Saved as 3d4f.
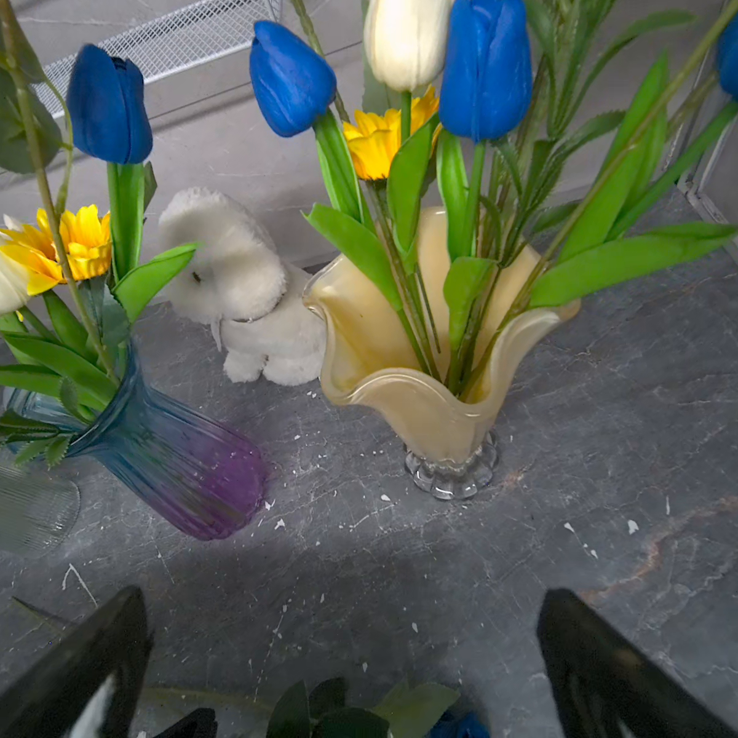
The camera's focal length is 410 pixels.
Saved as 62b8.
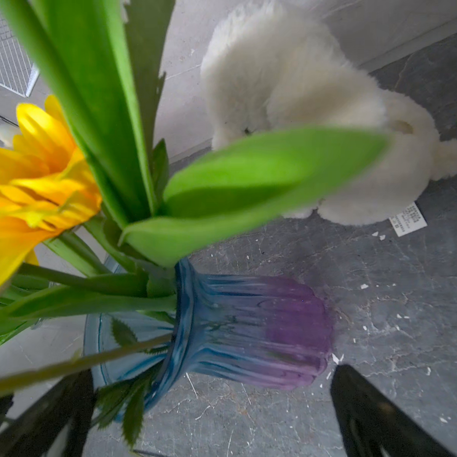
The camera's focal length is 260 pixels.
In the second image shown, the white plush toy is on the right.
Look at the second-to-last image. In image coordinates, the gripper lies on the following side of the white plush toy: right.
